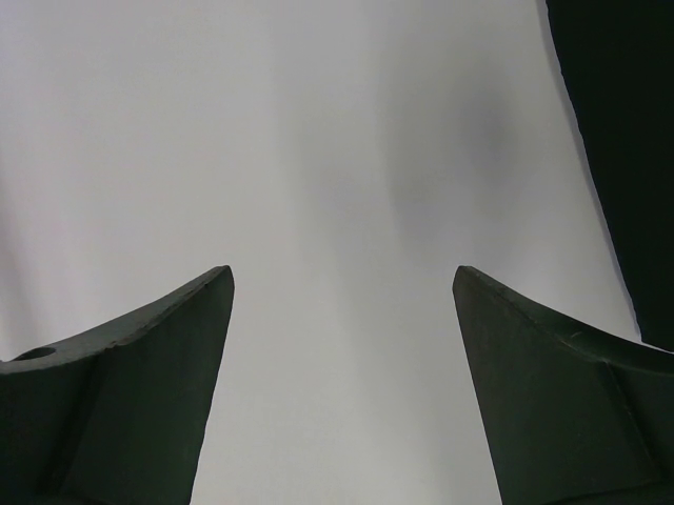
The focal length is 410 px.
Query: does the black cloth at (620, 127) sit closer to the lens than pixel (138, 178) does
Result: Yes.
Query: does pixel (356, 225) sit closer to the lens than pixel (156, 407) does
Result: No.
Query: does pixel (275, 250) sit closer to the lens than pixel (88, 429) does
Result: No.
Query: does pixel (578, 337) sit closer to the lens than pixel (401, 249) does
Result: Yes.
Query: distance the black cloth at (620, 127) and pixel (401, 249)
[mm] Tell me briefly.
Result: It's about 146 mm.
